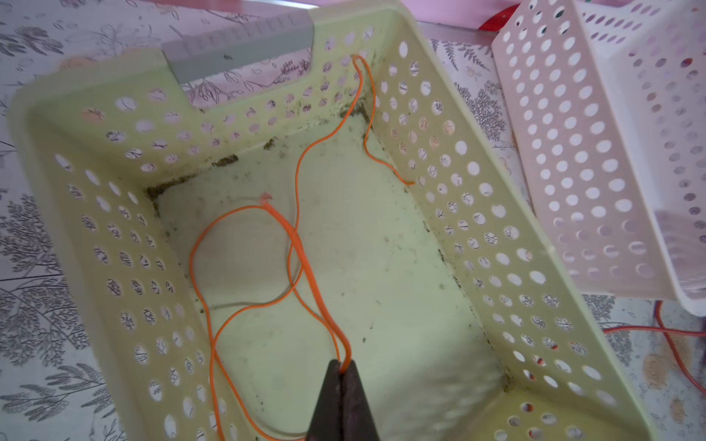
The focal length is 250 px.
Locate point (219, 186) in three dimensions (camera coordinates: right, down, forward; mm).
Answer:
(-95, -32, 189)

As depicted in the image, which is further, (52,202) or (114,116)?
(114,116)

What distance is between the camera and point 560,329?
0.502 feet

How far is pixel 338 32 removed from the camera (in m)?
0.15

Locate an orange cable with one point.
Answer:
(306, 269)

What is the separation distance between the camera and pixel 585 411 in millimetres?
157

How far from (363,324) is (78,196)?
17.7 cm

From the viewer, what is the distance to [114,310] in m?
0.10

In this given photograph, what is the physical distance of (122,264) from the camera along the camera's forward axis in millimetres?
118

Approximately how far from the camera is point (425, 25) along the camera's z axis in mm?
277

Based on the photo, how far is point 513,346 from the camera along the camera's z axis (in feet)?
0.62

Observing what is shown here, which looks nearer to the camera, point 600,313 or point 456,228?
point 456,228

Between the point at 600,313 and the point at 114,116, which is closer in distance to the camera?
the point at 114,116

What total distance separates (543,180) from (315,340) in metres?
0.26

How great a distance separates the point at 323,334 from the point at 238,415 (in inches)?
2.73

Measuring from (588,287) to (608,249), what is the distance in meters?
0.03

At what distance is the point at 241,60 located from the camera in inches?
5.31

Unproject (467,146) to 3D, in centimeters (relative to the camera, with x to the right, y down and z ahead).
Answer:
(7.9, -5.0, 15.6)
